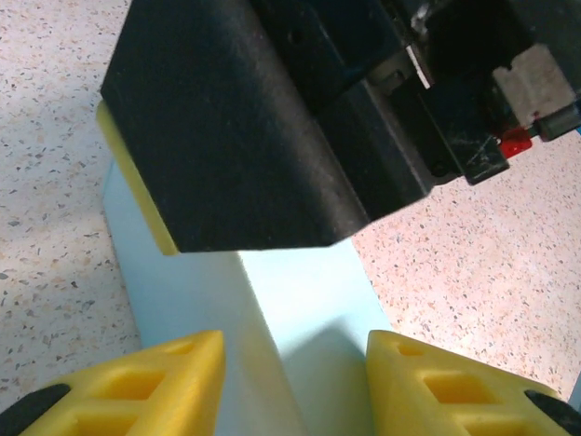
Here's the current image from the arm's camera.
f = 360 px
- From where this photo was taken, how far away is point (124, 73)?
- Around 67mm.
- From where this photo was taken, how far away is point (480, 196)?
- Around 319mm.
- From where this photo was taken, how far away is point (182, 356)?
- Around 75mm.
- From where this photo was taken, how far away is point (209, 392)?
- Around 81mm.
- From where this photo was taken, how far away is point (191, 220)?
- Around 66mm.
- From where this photo was taken, how far away is point (350, 386)?
- Around 88mm.
- Find the distance between point (372, 293) and the camera.
- Around 107mm.
